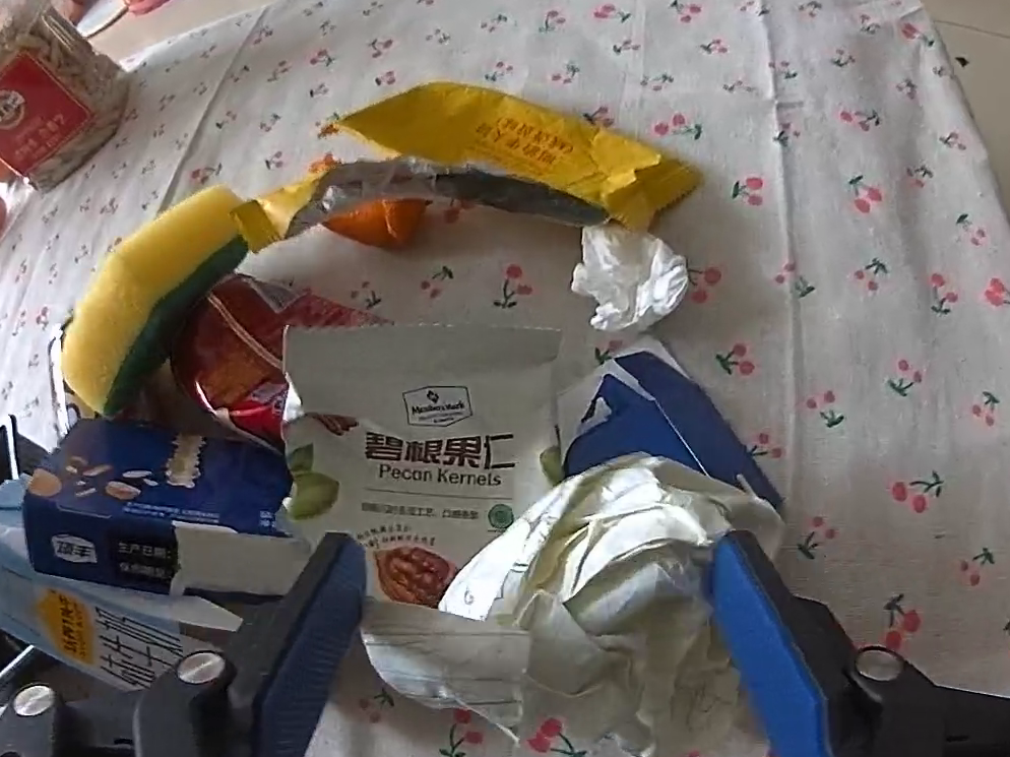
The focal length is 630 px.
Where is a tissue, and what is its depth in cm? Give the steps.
Pixel: (629, 274)
Edge pixels: (574, 270), (685, 293)
Apparent size = √((685 - 574)² + (293 - 270)²) = 113 px
Actual size ≈ 3.6 cm
Depth = focal length × actual size / apparent size = 630 × 3.6 / 113 = 20.1 cm
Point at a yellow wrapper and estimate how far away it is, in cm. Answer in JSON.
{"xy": [443, 123], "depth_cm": 22.0}
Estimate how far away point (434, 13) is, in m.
0.28
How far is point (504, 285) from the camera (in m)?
0.22
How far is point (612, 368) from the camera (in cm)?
18.3
